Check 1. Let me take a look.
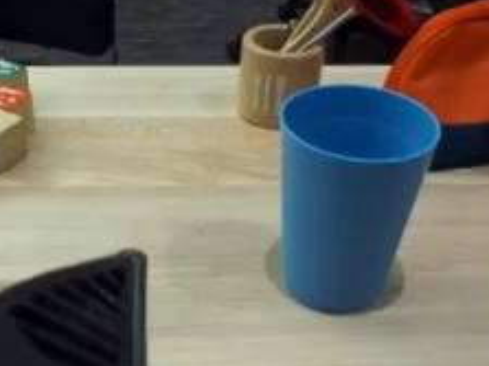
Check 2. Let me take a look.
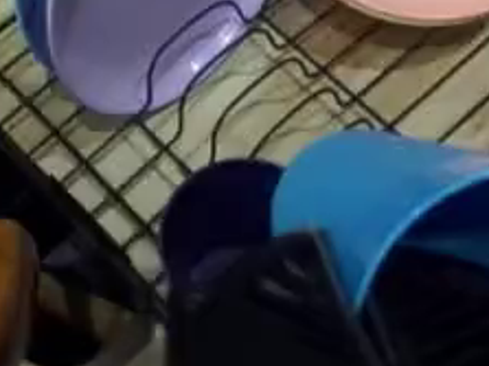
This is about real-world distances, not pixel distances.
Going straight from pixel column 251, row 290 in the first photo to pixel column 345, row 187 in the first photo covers 8.4 centimeters.
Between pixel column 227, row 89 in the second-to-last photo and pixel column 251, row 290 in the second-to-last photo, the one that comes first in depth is pixel column 251, row 290 in the second-to-last photo.
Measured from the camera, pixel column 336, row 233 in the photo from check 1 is 39.6 centimeters away.
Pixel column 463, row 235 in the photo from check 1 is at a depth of 47.5 centimeters.
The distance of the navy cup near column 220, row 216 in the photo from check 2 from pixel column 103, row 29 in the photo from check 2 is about 12.9 centimeters.
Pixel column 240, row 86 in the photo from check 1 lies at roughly 57.6 centimeters from the camera.
